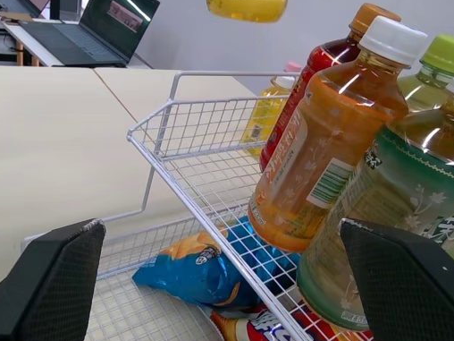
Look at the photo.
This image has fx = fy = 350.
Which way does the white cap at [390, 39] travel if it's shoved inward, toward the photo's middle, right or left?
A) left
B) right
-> A) left
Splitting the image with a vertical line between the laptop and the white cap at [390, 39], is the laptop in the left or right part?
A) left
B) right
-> A) left
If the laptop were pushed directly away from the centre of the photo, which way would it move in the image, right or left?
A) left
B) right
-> A) left
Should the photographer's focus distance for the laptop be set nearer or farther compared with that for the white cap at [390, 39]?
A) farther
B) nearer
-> A) farther
